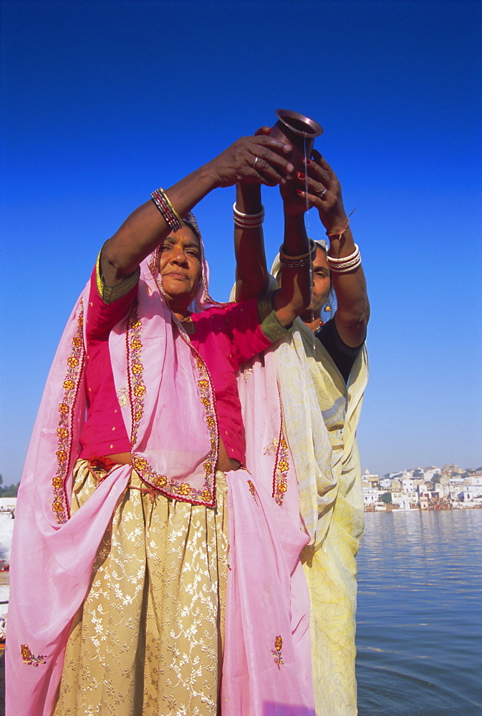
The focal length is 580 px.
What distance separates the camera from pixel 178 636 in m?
2.07

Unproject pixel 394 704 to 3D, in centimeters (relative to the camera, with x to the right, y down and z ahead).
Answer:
(120, 271, 456)

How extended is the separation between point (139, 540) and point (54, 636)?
434 mm

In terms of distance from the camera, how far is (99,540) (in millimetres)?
2117

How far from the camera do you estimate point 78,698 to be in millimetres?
2033

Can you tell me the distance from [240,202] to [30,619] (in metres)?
1.88

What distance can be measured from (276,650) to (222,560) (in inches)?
15.3

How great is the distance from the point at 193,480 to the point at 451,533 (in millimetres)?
37665

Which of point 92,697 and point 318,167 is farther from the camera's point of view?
point 318,167

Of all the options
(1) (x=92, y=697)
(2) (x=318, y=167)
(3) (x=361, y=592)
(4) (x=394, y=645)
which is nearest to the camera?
(1) (x=92, y=697)

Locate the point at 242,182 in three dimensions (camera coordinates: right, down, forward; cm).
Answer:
(1, -67, 224)

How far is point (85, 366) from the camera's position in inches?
98.0

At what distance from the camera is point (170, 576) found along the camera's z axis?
2.15 m

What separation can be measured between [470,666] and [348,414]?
14.0ft

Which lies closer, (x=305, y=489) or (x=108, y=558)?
(x=108, y=558)

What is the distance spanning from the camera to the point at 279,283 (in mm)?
3162

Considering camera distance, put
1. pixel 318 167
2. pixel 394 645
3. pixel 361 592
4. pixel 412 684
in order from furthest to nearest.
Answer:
pixel 361 592, pixel 394 645, pixel 412 684, pixel 318 167

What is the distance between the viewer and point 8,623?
2207mm

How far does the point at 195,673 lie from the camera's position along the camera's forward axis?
203 cm

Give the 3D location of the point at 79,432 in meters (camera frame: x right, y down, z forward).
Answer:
(-0.68, 0.31, 2.45)

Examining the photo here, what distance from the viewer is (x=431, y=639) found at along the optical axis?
7332 millimetres

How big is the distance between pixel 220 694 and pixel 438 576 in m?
13.9

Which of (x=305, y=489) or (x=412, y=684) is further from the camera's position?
(x=412, y=684)
